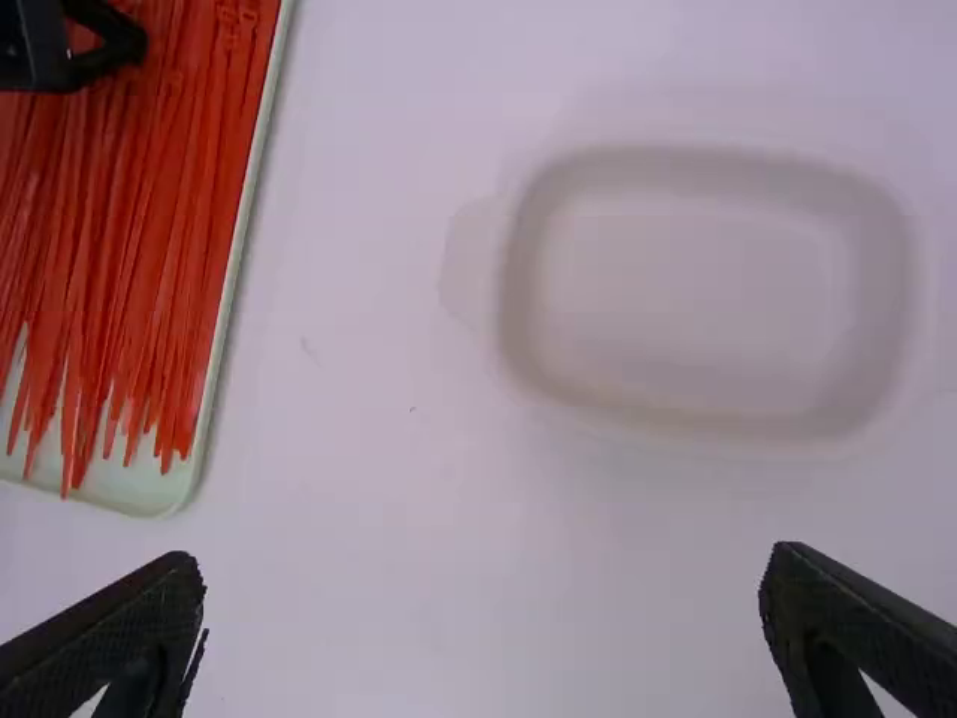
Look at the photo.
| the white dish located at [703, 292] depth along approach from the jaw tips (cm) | 22 |
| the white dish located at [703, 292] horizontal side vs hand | right |
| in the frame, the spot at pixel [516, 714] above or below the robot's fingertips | below |
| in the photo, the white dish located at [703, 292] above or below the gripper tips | above |
